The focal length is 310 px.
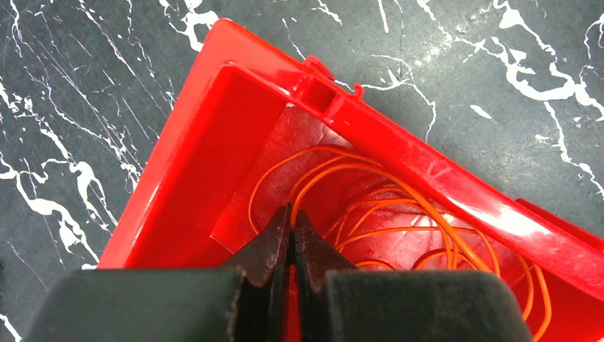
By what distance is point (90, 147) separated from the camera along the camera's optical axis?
0.194 m

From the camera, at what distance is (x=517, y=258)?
0.141 m

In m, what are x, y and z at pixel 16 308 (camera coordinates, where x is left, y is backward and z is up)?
(0.222, -0.242, -0.106)

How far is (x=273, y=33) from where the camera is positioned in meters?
0.153

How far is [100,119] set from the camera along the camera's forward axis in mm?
188

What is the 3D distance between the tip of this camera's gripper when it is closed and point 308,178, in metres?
0.020

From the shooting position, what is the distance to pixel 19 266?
23.1cm

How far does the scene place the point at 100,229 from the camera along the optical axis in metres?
0.205

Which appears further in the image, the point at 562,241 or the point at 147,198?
the point at 147,198

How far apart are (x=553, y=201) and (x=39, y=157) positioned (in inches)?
11.80

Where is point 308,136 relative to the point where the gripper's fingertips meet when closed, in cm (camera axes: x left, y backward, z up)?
(-0.8, -0.5, 3.6)

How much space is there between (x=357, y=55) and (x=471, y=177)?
9.4cm

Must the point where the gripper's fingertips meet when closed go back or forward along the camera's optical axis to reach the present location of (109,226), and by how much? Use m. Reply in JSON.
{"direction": "forward", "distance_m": 0.054}

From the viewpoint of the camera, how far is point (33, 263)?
22.7 centimetres

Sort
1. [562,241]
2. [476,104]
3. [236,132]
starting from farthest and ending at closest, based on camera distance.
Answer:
1. [476,104]
2. [236,132]
3. [562,241]

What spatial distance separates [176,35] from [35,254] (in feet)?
0.639

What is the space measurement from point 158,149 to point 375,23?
0.366ft

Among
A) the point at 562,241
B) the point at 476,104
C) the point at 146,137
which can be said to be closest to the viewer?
the point at 562,241

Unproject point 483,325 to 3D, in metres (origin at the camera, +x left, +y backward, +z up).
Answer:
(-0.018, -0.030, -0.015)

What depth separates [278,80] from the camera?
0.080 metres

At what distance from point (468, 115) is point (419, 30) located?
0.045 meters

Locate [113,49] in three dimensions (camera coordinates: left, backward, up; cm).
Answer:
(10.6, -17.6, 7.2)

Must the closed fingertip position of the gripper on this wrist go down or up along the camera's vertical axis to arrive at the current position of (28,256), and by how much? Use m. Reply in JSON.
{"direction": "down", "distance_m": 0.043}

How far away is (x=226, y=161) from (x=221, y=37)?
56 millimetres

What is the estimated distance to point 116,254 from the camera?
0.338 ft

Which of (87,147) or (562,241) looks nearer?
(562,241)

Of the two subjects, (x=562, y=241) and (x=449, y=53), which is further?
(x=449, y=53)
